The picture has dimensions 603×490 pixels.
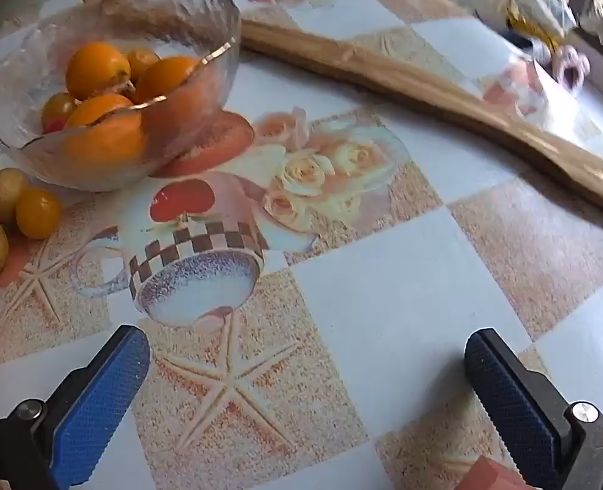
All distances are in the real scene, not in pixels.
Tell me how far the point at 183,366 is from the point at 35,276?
7.7cm

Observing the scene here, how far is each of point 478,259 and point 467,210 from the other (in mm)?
22

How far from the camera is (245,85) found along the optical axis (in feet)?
0.599

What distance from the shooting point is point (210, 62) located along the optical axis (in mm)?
113

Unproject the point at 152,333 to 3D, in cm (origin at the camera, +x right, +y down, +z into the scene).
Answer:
(-5.0, 3.0, 11.8)

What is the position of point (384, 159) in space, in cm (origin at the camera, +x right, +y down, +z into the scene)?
(3.5, -3.6, 15.4)

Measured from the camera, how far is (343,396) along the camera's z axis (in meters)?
0.108

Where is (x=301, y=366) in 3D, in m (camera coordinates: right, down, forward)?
(0.000, 0.037, 0.113)

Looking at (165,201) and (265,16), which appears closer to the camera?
(165,201)

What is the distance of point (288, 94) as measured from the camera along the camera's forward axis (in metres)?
0.178

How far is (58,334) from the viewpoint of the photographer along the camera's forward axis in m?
0.116

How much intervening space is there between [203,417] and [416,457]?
0.214 ft

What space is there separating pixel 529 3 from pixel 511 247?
139.3 centimetres

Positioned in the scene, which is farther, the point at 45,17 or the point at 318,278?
the point at 45,17

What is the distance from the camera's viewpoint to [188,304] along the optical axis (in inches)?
4.86

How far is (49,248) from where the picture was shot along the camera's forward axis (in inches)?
5.27

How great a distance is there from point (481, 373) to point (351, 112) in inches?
5.01

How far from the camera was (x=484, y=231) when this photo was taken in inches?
5.35

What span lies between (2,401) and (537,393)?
0.561 ft

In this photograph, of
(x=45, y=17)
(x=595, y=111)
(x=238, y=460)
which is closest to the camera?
(x=238, y=460)

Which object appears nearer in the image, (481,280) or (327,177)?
(481,280)

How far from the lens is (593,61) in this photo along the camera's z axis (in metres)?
1.069

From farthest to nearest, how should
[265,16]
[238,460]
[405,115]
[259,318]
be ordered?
[265,16]
[405,115]
[259,318]
[238,460]
